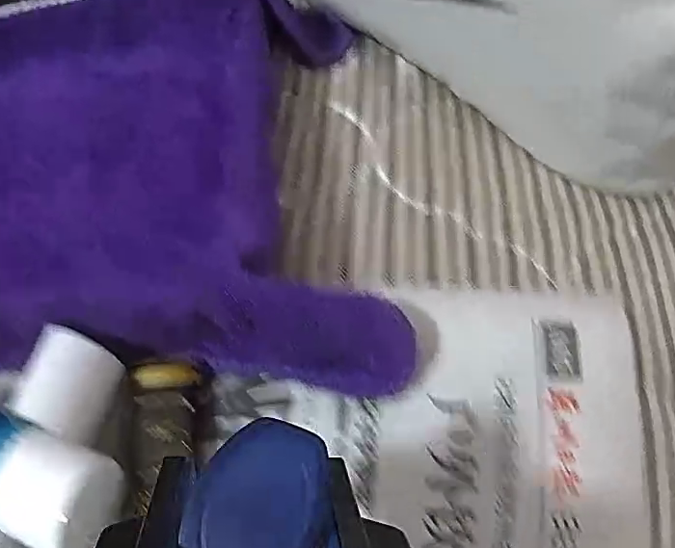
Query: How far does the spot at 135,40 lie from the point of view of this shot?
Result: Around 11.5 in.
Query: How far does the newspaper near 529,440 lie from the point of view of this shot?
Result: Around 6.8 in.
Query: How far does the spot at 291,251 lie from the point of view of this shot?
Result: Around 8.9 in.
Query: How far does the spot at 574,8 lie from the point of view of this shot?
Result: Around 7.4 in.
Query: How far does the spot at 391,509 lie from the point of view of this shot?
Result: Around 6.5 in.
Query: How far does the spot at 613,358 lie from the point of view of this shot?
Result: Around 7.2 in.
